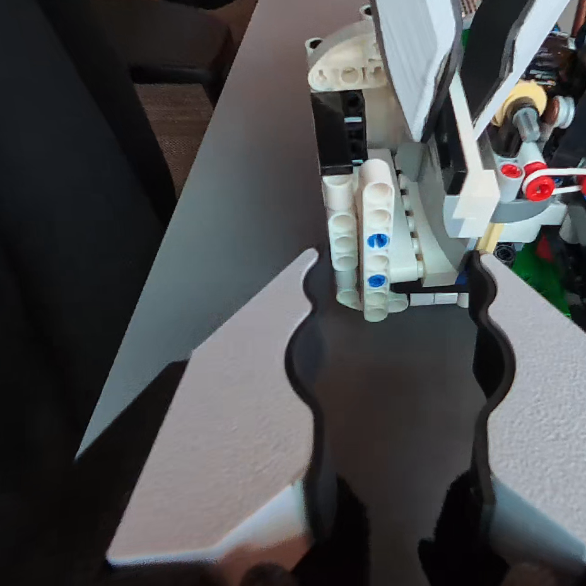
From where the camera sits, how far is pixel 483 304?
112 mm

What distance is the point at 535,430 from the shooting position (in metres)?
0.072

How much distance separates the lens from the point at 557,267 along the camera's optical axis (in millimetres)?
137

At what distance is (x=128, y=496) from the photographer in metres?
0.075

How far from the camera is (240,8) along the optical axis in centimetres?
122.3

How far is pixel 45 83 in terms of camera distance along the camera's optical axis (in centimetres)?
22.4

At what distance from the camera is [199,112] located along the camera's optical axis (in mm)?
1560

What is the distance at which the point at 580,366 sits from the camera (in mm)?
82

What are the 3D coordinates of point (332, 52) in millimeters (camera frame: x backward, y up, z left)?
(-136, 63, -13)

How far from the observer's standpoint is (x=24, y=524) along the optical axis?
196 millimetres
